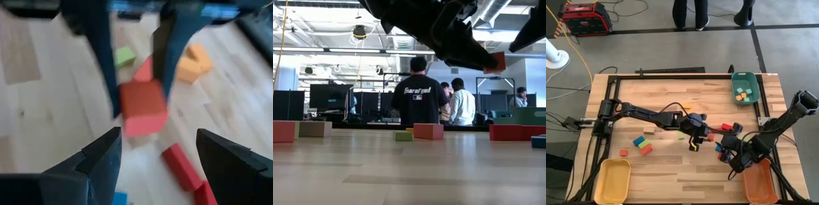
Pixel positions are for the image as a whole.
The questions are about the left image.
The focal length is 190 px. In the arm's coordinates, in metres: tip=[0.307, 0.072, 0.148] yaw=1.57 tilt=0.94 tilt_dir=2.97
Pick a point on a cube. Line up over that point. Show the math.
Cube: at (142, 105)
Spot straight below the gripper: (123, 180)
Offset right in the image ≈ -0.010 m, ignoring height (the point only appears right of the landing spot because of the viewpoint)
Offset up in the image ≈ 0.023 m
Image right, in the arm's axes = (cos(yaw), sin(yaw)) = (cos(1.57), sin(1.57)) = (0.001, 1.000)
Image up, in the arm's axes = (-sin(yaw), cos(yaw)) = (-1.000, 0.001)
Move = offset right · image right + offset up · image up = -0.010 · (0.001, 1.000) + 0.023 · (-1.000, 0.001) = (-0.023, -0.010) m
Goal = tip + move = (0.307, 0.072) + (-0.023, -0.010) = (0.284, 0.062) m
Length of the move = √((-0.023)² + (-0.010)²) = 0.025 m
Already lined up (within 0.02 m)? 0.025 ≥ 0.02, so no
